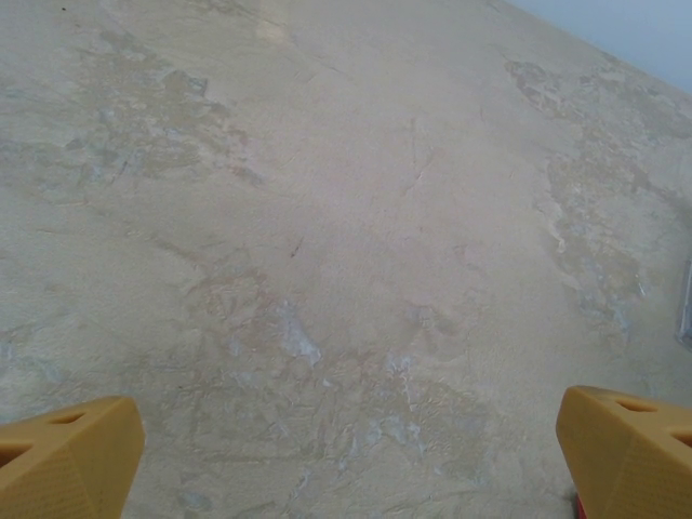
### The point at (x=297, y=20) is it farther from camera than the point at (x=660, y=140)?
no

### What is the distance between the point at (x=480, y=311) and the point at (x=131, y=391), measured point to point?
That's roughly 187 millimeters.

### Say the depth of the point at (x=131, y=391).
171 millimeters.

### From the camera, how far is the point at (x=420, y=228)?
That's 267 millimeters.

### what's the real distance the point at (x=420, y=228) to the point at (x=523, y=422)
124 millimeters or so.

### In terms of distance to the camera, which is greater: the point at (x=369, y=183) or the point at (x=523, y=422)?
The point at (x=369, y=183) is more distant.

